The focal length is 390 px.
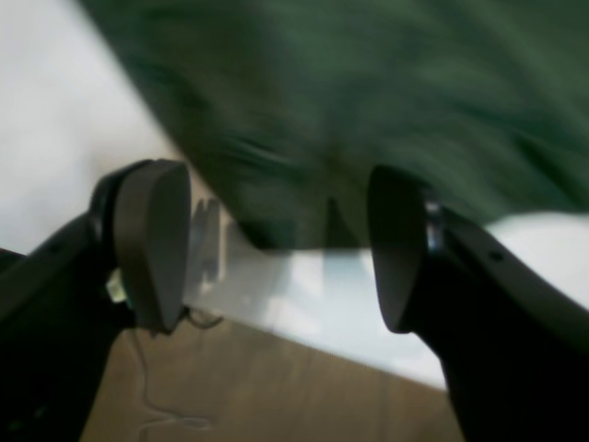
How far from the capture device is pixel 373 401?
3.650 feet

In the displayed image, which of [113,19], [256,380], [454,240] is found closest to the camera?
[454,240]

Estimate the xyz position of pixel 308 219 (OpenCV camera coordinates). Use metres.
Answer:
(0.007, 0.000, 0.208)

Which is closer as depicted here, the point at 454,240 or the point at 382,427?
the point at 454,240

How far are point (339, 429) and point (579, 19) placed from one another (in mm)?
1184

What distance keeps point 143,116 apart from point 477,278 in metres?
0.176

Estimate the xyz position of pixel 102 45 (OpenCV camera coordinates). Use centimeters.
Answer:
(-9.5, -8.6, 18.5)

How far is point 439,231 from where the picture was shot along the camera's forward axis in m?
0.084

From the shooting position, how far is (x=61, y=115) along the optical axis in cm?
19.3

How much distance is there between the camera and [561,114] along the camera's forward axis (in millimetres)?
187

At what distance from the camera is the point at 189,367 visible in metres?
1.084

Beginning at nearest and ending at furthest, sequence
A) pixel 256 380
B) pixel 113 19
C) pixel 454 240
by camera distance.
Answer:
pixel 454 240, pixel 113 19, pixel 256 380

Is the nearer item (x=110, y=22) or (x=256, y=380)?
(x=110, y=22)

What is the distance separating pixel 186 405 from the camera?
1113 millimetres

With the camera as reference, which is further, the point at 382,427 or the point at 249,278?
the point at 382,427

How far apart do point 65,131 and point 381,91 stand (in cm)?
16.3

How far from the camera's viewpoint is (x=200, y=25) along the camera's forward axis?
0.182m

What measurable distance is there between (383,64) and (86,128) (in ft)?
0.504

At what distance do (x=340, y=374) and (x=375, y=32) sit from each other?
1.053 m

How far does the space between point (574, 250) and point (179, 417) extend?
1.178 metres

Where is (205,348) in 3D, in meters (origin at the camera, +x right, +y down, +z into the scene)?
(-0.254, 0.360, 1.071)

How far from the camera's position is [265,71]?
18.6 cm

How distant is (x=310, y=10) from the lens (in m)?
0.182
